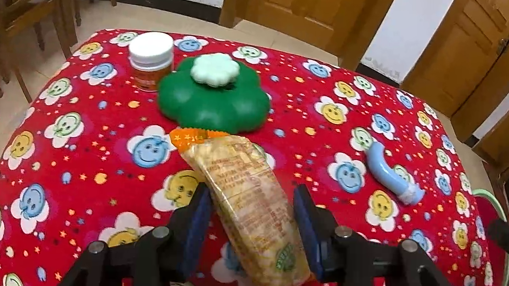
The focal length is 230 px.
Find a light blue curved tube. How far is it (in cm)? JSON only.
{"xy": [393, 172], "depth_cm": 17.3}
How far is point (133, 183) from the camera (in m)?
0.135
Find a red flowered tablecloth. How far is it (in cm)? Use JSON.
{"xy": [83, 167], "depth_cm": 12.9}
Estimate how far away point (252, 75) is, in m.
0.204
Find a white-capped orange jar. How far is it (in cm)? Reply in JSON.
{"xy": [151, 59], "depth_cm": 16.7}
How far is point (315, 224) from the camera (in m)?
0.084
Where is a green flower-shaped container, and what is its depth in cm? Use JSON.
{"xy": [213, 104], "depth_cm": 16.7}
